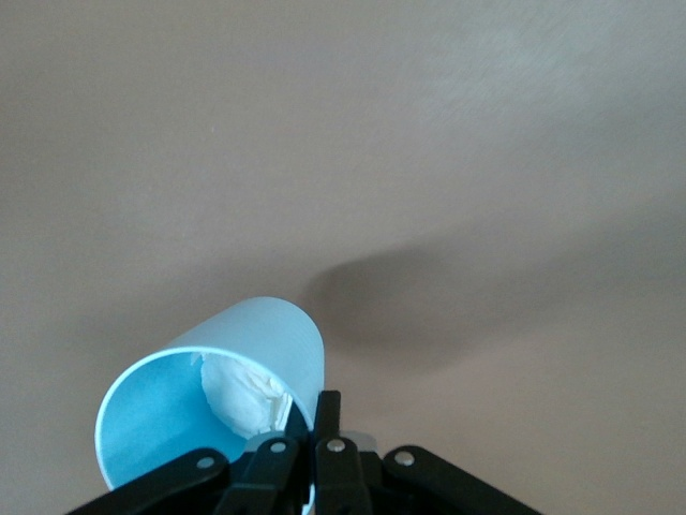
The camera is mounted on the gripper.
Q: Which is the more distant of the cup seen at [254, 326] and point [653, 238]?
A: Point [653, 238]
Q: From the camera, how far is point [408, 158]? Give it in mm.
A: 236 mm
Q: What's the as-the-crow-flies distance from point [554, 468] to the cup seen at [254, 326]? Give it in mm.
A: 230 mm
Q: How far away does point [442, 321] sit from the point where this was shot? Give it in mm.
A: 254 mm
